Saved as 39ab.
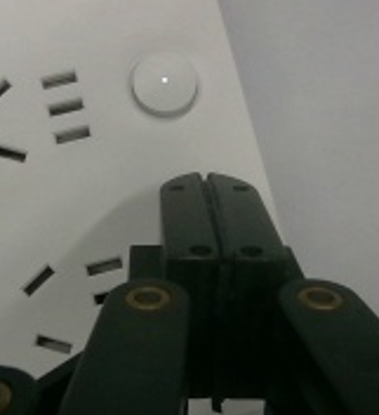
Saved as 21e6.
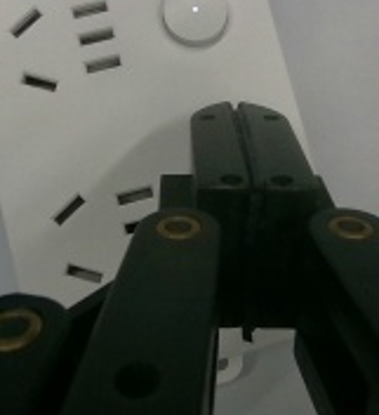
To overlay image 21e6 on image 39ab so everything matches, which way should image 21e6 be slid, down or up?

down

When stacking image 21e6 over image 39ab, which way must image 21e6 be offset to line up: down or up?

down

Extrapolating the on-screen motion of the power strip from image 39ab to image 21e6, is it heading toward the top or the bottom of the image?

the top

